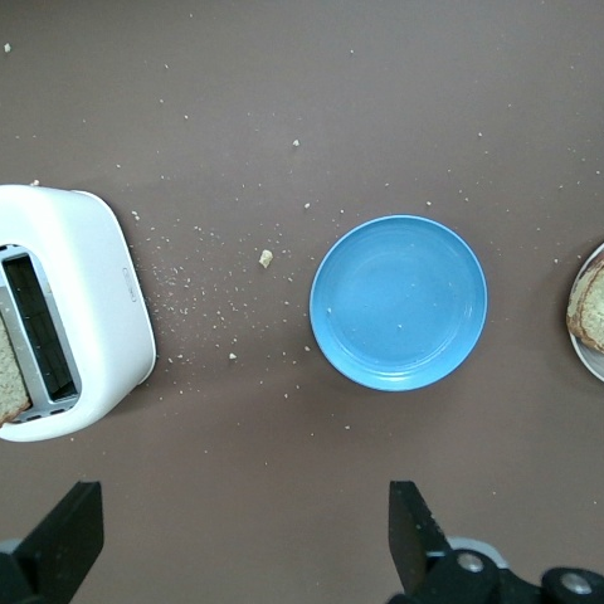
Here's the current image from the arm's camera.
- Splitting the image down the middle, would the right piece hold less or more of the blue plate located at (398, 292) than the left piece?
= more
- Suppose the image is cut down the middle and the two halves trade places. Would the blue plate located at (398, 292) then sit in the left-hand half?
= yes
